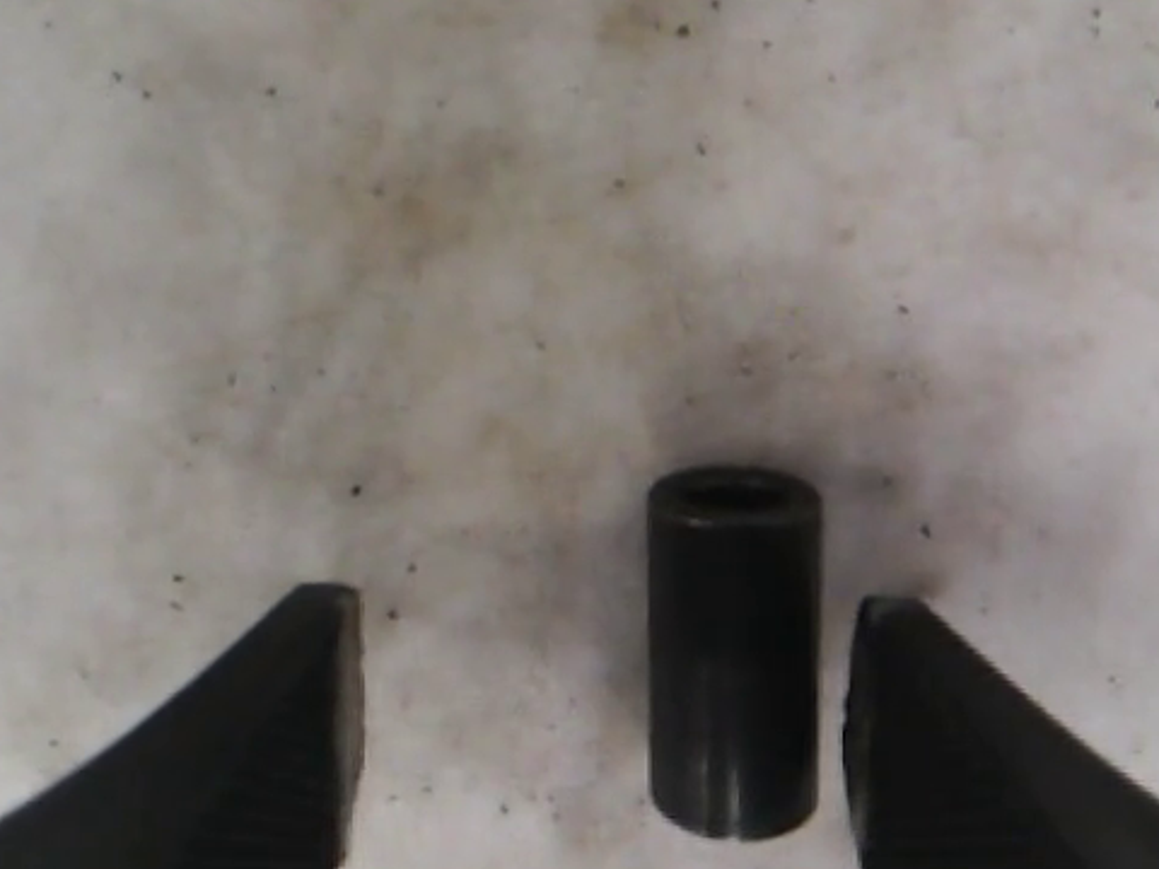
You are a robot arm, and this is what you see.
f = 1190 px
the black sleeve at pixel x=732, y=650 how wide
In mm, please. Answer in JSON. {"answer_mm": 18}
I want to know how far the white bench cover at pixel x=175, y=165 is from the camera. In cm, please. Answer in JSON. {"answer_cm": 12.3}
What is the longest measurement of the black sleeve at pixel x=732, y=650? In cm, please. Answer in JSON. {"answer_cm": 3.7}
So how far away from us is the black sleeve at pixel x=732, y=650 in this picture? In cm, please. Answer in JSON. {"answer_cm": 11.9}
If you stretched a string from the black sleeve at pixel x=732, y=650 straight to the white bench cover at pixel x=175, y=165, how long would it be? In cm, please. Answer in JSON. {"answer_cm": 7.5}
